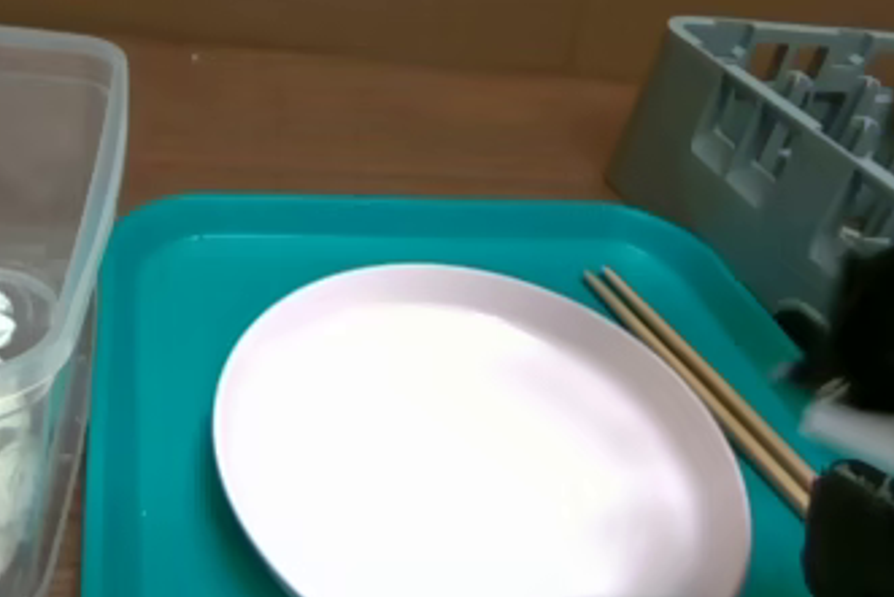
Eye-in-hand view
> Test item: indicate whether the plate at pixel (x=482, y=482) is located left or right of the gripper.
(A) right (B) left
(A) right
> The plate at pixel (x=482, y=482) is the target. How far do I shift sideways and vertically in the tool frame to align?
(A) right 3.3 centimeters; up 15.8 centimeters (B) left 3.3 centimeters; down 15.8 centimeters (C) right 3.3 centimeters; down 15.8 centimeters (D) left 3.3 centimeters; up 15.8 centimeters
(C) right 3.3 centimeters; down 15.8 centimeters
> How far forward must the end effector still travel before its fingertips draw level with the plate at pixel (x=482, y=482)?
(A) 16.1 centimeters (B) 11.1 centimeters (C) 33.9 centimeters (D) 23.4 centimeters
(A) 16.1 centimeters
